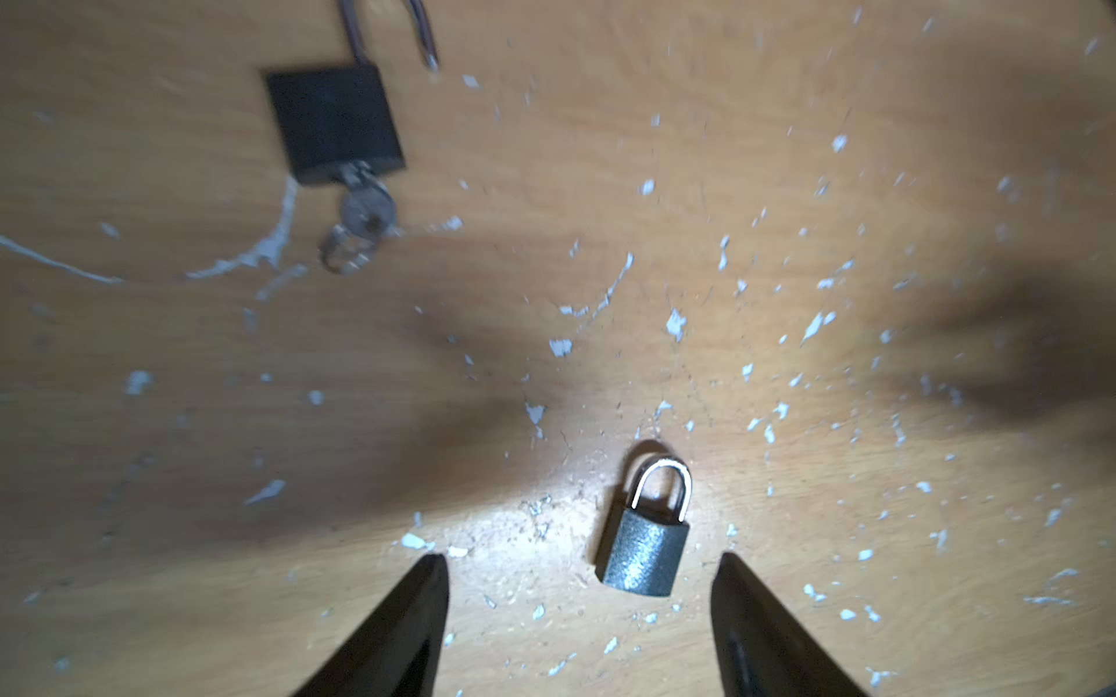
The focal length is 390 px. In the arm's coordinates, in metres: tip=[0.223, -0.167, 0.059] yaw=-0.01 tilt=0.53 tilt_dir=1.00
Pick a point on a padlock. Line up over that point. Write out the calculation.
Padlock: at (648, 533)
Spot straight below the gripper: (527, 494)
Gap right in the picture ≈ 0.044 m
Gap up in the picture ≈ -0.015 m
Picture right, in the arm's axes = (cos(yaw), sin(yaw)) = (cos(-0.01), sin(-0.01)) = (1.000, -0.010)
Picture up, in the arm's axes = (-sin(yaw), cos(yaw)) = (0.010, 1.000)
Move = gap right × picture right + gap up × picture up = 0.044 × (1.000, -0.010) + (-0.015) × (0.010, 1.000) = (0.044, -0.015) m
Target = tip + move = (0.223, -0.167) + (0.044, -0.015) = (0.267, -0.182) m
Length of the move = √(0.044² + (-0.015)²) = 0.046 m
Lined up before the move (within 0.02 m)? 0.046 ≥ 0.02, so no
